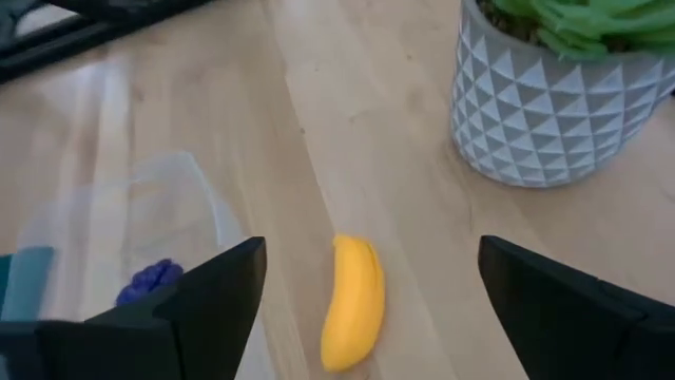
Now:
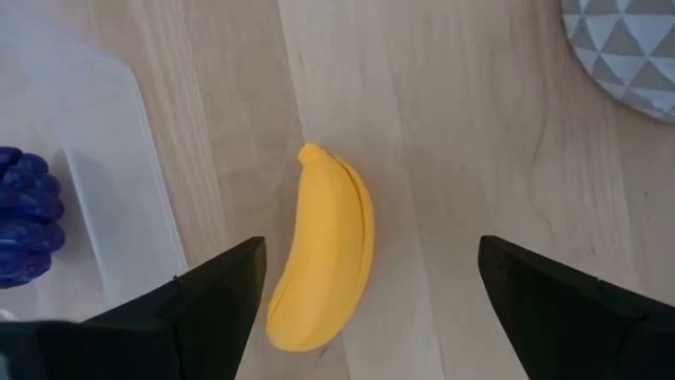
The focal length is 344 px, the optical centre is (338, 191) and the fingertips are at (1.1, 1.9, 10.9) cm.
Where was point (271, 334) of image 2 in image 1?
[321, 355]
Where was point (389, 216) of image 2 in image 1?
[395, 275]
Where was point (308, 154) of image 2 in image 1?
[339, 239]
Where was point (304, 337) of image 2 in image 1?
[340, 347]
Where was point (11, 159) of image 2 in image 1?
[163, 269]
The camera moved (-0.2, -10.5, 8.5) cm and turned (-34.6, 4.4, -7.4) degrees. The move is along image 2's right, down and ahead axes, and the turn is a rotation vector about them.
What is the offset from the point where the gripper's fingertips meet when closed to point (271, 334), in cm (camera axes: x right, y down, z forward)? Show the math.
In image 1: (321, 355)
Lens distortion: small
Corrected for the turn = (321, 355) rotated by (34.6, -4.4, 7.4) degrees = (290, 132)
Shift in y = 132 - 334 = -202 px
Pixels from centre = 132 - 191 = -59 px
Depth = (focal length × move down - pixels from centre × move ahead) / shift = (344 × (-10.5) - (-59) × 8.5) / (-202) = (-3612 - (-501.5)) / (-202) = -3110.5 / (-202) = 15.4 cm
Right of the camera = (x - centre x) × depth / focal length = (271 - 338) × 15.4 / 344 = -3.0 cm
Down from the camera = (y - centre y) × depth / focal length = (334 - 191) × 15.4 / 344 = 6.4 cm
Offset = (right, down, depth) - fingertips = (-3.0, 6.4, 15.4) - (1.1, 1.9, 10.9) = (-4.1, 4.5, 4.5) cm
Between the fingers? no
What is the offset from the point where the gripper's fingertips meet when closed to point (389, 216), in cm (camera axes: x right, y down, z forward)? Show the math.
In image 1: (395, 275)
Lens distortion: small
Corrected for the turn = (395, 275) rotated by (34.6, -4.4, 7.4) degrees = (371, 66)
Shift in y = 66 - 216 = -150 px
Pixels from centre = 66 - 191 = -125 px
Depth = (focal length × move down - pixels from centre × move ahead) / shift = (344 × (-10.5) - (-125) × 8.5) / (-150) = (-3612 - (-1062.5)) / (-150) = -2549.5 / (-150) = 17.0 cm
Right of the camera = (x - centre x) × depth / focal length = (389 - 338) × 17.0 / 344 = 2.5 cm
Down from the camera = (y - centre y) × depth / focal length = (216 - 191) × 17.0 / 344 = 1.2 cm
Offset = (right, down, depth) - fingertips = (2.5, 1.2, 17.0) - (1.1, 1.9, 10.9) = (1.4, -0.7, 6.1) cm
Between the fingers? no
